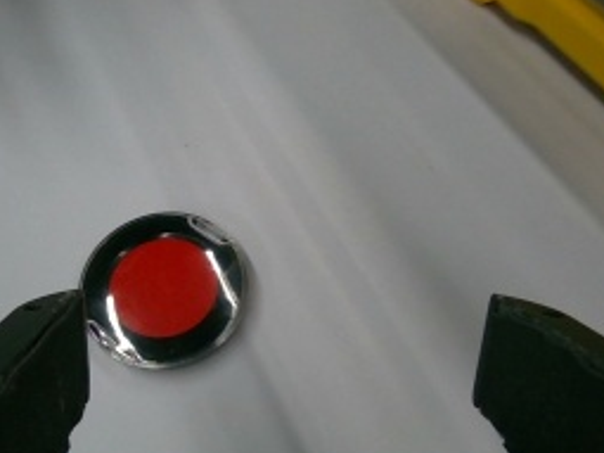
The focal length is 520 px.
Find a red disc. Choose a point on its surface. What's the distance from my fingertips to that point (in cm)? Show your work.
Where the fingertips would meet: pixel (272, 309), depth ≈ 11.2 cm
Red disc: pixel (164, 288), depth ≈ 19.0 cm
Ahead = object depth − fingertip depth = 19.0 − 11.2 = 7.8 cm
Right of the fingertips ≈ -3.3 cm
Down from the fingertips ≈ -0.3 cm
Total distance = √(ahead² + right² + down²) = √(7.8² + (-3.3)² + (-0.3)²) = 8.5 cm
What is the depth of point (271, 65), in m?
0.252
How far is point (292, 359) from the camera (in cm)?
18.3
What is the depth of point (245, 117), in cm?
23.7
